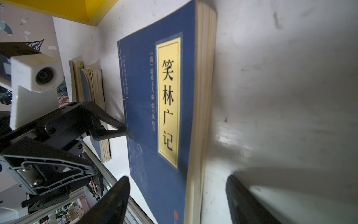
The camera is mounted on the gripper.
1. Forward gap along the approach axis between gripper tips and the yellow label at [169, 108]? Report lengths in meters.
0.029
